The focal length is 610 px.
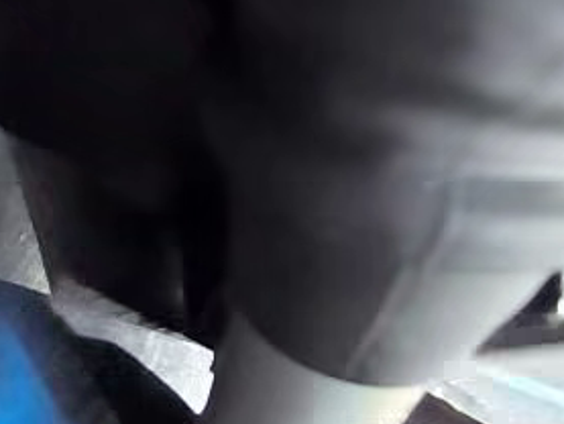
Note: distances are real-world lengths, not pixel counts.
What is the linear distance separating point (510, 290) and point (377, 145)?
21mm

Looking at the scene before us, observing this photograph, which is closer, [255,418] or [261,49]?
[261,49]

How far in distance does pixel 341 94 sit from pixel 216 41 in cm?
1.9

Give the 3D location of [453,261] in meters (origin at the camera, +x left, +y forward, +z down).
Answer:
(-0.017, 0.065, 0.005)

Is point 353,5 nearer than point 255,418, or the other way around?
point 353,5

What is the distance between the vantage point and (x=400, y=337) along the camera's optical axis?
7.2cm

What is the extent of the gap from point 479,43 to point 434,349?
0.035 m

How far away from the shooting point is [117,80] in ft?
0.283

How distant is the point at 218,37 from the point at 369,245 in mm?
29

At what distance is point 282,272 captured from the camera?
72 mm

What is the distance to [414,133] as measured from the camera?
0.234 ft

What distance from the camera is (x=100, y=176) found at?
0.099 m

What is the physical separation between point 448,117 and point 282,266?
0.087ft

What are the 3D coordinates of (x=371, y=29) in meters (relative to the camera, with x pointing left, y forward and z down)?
(-0.008, 0.065, -0.018)

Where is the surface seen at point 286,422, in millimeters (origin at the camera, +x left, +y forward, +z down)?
(-1, 85, 30)

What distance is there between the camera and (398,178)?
6.6 centimetres

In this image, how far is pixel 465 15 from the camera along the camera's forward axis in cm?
7.5

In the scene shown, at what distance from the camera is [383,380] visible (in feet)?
0.255

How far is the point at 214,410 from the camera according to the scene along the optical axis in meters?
0.094

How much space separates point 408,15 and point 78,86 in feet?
0.148
